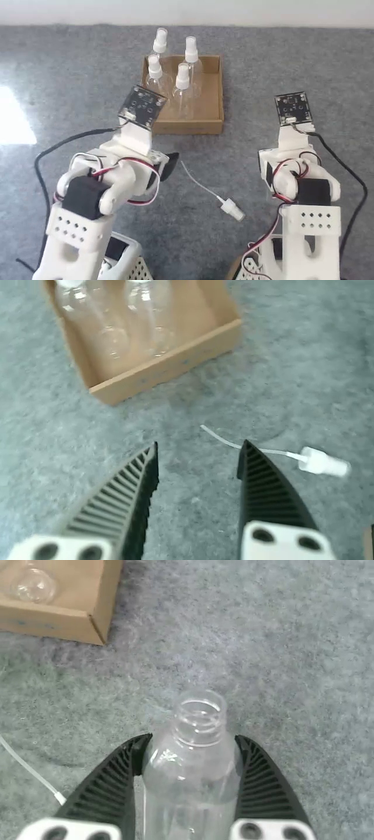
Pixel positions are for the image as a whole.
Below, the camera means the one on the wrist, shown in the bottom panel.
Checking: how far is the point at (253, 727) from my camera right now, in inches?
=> 9.2 inches
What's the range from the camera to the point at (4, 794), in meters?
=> 0.213 meters
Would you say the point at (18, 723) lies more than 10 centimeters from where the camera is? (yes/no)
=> yes
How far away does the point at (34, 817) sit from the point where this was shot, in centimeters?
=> 21.2 centimeters
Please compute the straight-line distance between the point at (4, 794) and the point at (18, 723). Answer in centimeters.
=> 5.9 centimeters
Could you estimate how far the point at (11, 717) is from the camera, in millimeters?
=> 224 millimeters
